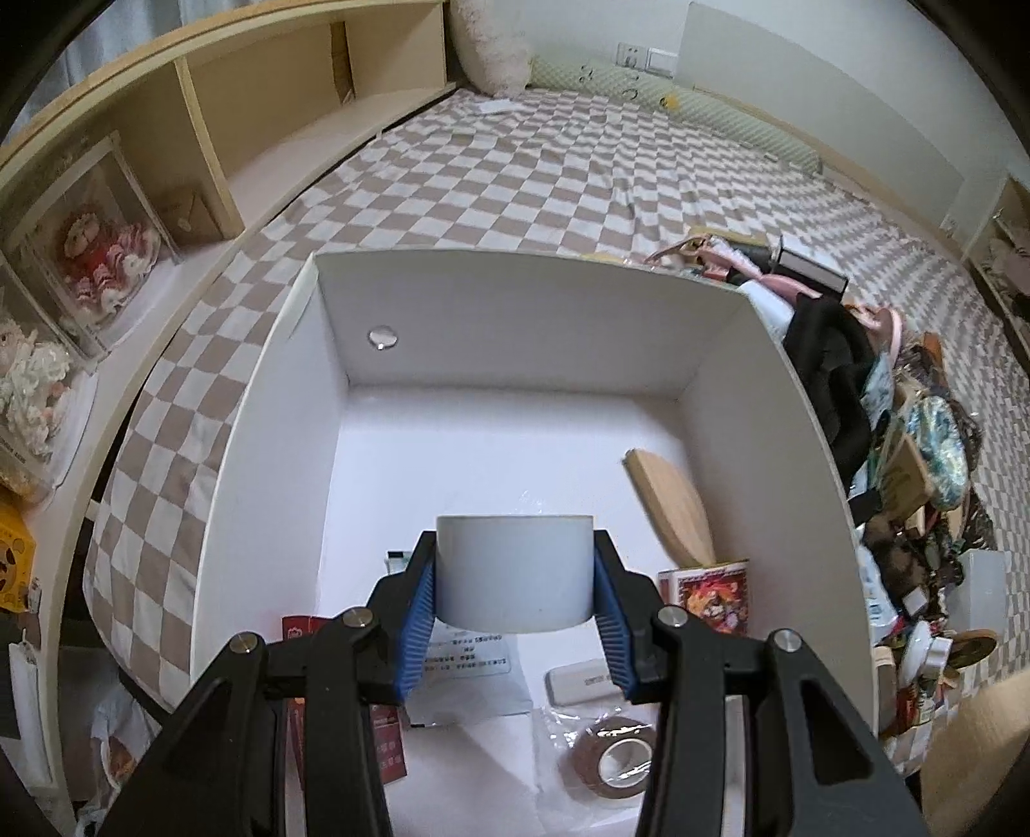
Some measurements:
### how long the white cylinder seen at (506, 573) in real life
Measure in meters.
0.04

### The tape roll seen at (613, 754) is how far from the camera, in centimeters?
15

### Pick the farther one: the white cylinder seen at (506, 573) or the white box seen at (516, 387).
white box

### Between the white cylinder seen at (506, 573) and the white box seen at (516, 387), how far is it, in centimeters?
20

